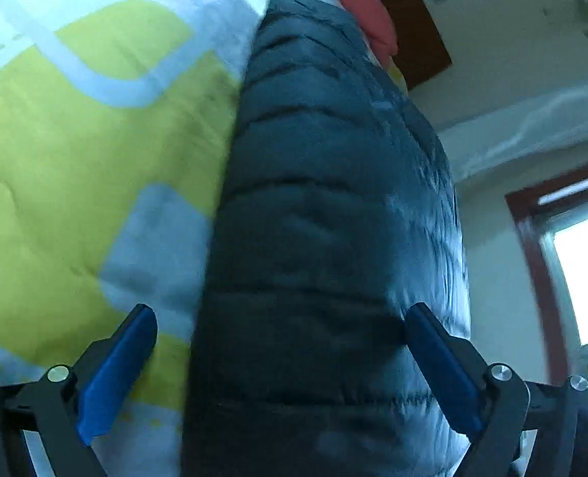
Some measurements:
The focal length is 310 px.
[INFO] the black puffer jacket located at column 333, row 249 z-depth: 3.9 inches
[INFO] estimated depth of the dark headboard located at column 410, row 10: 50.0 inches
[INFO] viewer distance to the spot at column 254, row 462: 2.8 inches
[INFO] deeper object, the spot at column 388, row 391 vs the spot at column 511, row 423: the spot at column 388, row 391
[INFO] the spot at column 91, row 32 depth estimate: 3.6 inches
